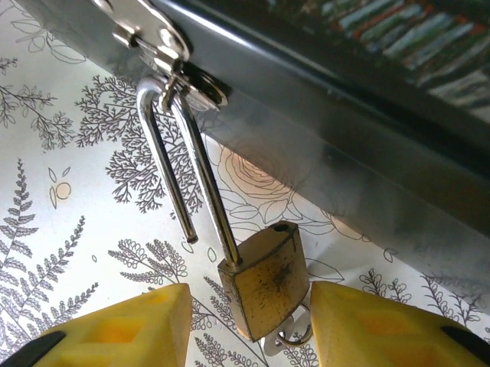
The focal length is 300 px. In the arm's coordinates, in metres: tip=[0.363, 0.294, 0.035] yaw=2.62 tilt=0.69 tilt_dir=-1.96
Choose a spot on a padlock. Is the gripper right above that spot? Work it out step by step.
Padlock: at (267, 279)
Where the gripper would land: (251, 297)
Gap right in the image ≈ 0.006 m
Gap up in the image ≈ 0.006 m
Image right, in the arm's axes = (cos(yaw), sin(yaw)) = (cos(2.62), sin(2.62)) = (-0.867, 0.498)
Image up, in the arm's axes = (-sin(yaw), cos(yaw)) = (-0.498, -0.867)
Move = gap right × image right + gap up × image up = 0.006 × (-0.867, 0.498) + 0.006 × (-0.498, -0.867) = (-0.008, -0.002) m
New position = tip + move = (0.363, 0.294) + (-0.008, -0.002) = (0.355, 0.292) m
Length of the move = √((-0.008)² + (-0.002)²) = 0.008 m
Lined up (within 0.02 m)? 0.008 < 0.02, so yes
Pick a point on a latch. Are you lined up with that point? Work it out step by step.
Latch: at (158, 47)
Where the gripper would land: (251, 297)
Gap right in the image ≈ -0.015 m
Gap up in the image ≈ 0.057 m
Image right, in the arm's axes = (cos(yaw), sin(yaw)) = (cos(2.62), sin(2.62)) = (-0.867, 0.498)
Image up, in the arm's axes = (-sin(yaw), cos(yaw)) = (-0.498, -0.867)
Move = gap right × image right + gap up × image up = -0.015 × (-0.867, 0.498) + 0.057 × (-0.498, -0.867) = (-0.015, -0.057) m
New position = tip + move = (0.363, 0.294) + (-0.015, -0.057) = (0.348, 0.237) m
Length of the move = √((-0.015)² + (-0.057)²) = 0.059 m
Lined up (within 0.02 m)? 0.059 ≥ 0.02, so no
